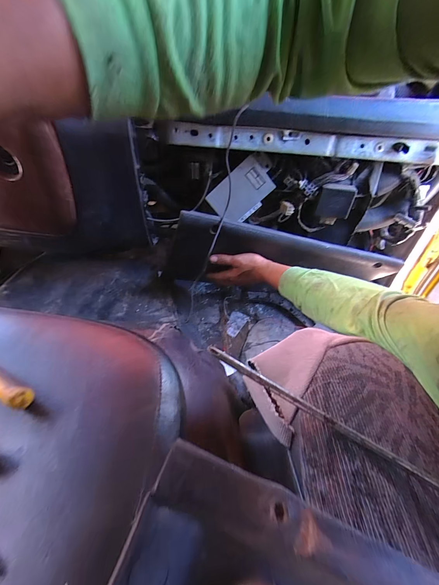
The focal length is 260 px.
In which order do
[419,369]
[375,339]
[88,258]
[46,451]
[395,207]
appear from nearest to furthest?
1. [46,451]
2. [419,369]
3. [375,339]
4. [395,207]
5. [88,258]

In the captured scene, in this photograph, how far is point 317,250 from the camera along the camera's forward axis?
1.904ft

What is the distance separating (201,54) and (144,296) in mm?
598

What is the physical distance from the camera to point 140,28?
136 millimetres

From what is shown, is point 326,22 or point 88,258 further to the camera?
point 88,258

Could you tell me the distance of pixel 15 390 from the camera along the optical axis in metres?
0.16

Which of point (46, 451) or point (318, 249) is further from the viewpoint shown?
point (318, 249)

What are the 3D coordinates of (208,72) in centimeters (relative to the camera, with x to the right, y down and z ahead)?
(-0.7, -14.7, 17.5)

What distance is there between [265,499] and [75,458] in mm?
124

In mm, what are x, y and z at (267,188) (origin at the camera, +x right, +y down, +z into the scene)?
(102, -222, 558)

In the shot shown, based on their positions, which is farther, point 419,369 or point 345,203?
point 345,203

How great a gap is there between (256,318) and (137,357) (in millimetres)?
621

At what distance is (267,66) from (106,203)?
40.1cm

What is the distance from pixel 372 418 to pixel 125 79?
0.27m

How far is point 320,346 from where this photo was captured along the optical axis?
24.4 cm

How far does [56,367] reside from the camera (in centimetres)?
18.9

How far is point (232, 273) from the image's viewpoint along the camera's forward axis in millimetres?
580

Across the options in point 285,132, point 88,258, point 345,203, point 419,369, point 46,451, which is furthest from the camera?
point 88,258

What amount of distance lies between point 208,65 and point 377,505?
11.10 inches

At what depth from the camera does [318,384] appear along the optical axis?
202mm

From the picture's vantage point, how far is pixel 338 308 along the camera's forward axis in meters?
0.37

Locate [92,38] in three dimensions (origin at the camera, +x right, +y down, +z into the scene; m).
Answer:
(-0.061, -0.121, 0.125)

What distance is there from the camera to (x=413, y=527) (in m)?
0.14
